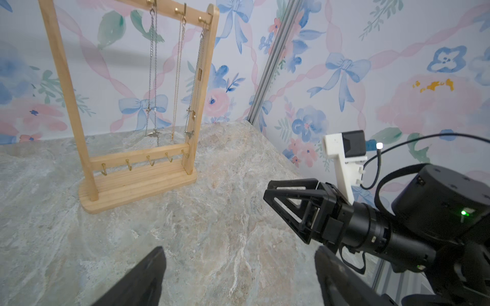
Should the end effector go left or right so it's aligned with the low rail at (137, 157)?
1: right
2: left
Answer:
2
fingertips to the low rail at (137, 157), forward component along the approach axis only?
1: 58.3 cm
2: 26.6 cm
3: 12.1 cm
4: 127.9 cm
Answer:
2
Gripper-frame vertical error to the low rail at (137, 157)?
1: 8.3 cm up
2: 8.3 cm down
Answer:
2
